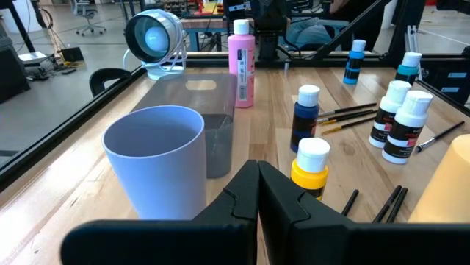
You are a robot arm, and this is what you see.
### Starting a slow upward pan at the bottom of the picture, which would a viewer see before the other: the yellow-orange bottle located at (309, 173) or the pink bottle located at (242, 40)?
The yellow-orange bottle

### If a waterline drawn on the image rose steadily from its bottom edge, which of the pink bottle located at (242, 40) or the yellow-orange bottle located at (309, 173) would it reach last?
The pink bottle

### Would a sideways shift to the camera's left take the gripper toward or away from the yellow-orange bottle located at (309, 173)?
Away from

